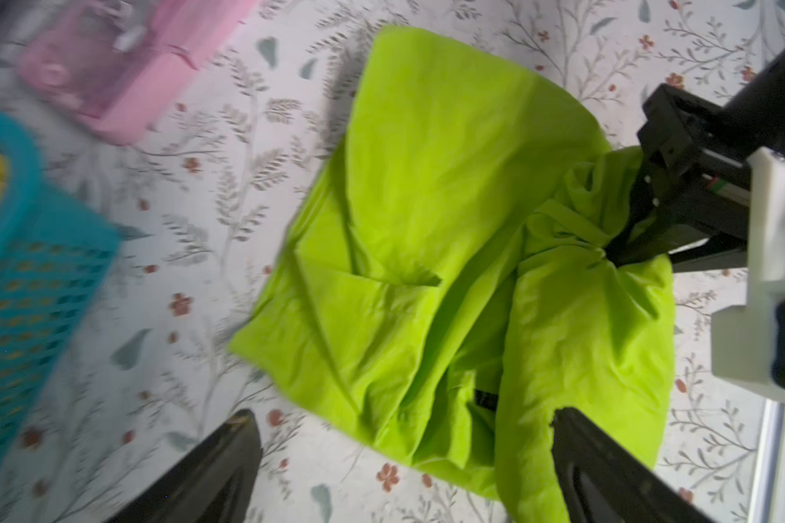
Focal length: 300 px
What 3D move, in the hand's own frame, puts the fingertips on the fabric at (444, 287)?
right 3.1 centimetres, down 3.9 centimetres and forward 13.2 centimetres
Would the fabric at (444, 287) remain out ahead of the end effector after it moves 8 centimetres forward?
yep
